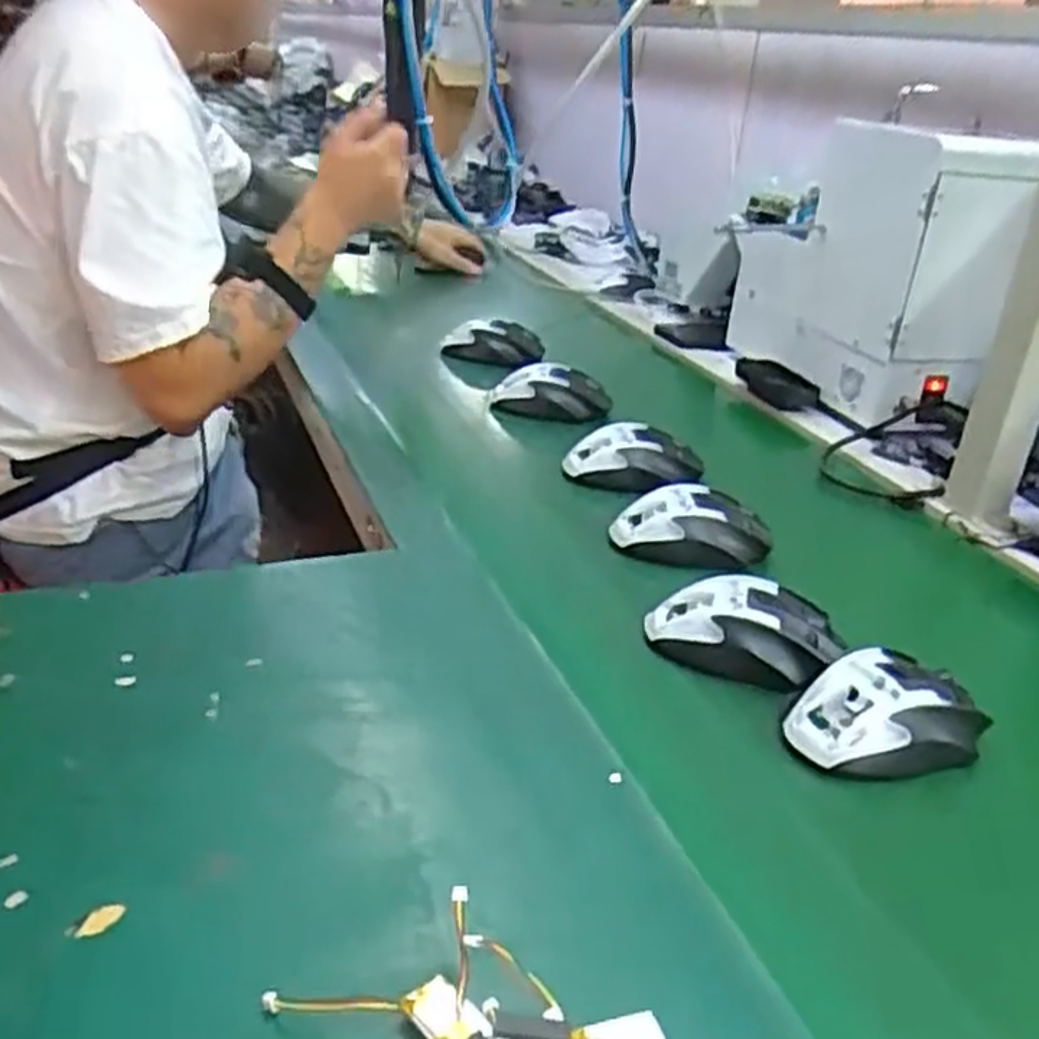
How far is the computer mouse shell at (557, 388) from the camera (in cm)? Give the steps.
Endpoints: (489, 391), (612, 405)
Actual size ≈ 12.3 cm
Size in pixels = sqrt((612 - 489)^2 + (405 - 391)^2) = 124 px
Focal length ≈ 990 px
Distance from the camera = focal length * actual size / size in pixels = 990 * 12.3 / 124 = 98.2 cm
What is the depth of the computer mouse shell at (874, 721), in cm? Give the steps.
Endpoints: (781, 723), (992, 723)
Actual size ≈ 11.3 cm
Size in pixels = 992 - 781 = 211 px
Distance from the camera = focal length * actual size / size in pixels = 990 * 11.3 / 211 = 53.0 cm
